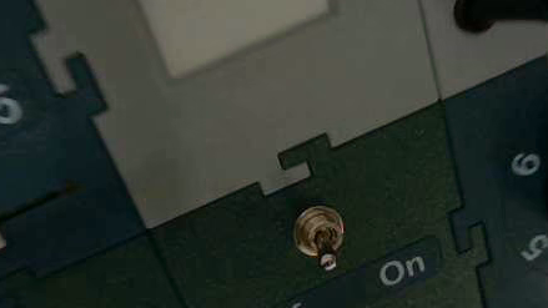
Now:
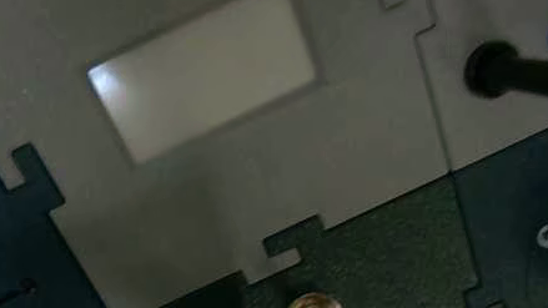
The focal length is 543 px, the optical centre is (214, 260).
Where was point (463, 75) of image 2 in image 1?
[453, 12]
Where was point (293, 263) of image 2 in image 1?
[304, 177]
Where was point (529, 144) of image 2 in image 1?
[507, 78]
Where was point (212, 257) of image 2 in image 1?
[234, 168]
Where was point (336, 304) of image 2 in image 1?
[339, 217]
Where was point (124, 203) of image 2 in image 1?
[159, 113]
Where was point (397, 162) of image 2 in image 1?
[395, 88]
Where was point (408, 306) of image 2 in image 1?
[401, 223]
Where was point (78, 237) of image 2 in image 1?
[117, 143]
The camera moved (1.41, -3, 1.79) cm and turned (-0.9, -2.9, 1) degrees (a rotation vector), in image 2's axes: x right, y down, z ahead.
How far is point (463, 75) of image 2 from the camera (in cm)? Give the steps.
In image 1: (453, 12)
Lens distortion: small
Corrected for the turn = (453, 12) rotated by (0.9, 2.9, -1) degrees = (484, -9)
Parallax in y = -9 - 75 = -84 px
Pixels from centre = -9 - 260 = -269 px
Depth = (focal length · move down - pixels from centre · move ahead) / parallax = (543 · (-3) - (-269) · 1.79) / (-84) = (-1629 - (-481.51)) / (-84) = -1147.49 / (-84) = 13.7 cm
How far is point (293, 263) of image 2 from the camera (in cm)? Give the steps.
In image 1: (304, 177)
Lens distortion: small
Corrected for the turn = (304, 177) rotated by (0.9, 2.9, -1) degrees = (331, 166)
Parallax in y = 166 - 263 = -97 px
Pixels from centre = 166 - 260 = -94 px
Depth = (focal length · move down - pixels from centre · move ahead) / parallax = (543 · (-3) - (-94) · 1.79) / (-97) = (-1629 - (-168.26)) / (-97) = -1460.74 / (-97) = 15.1 cm
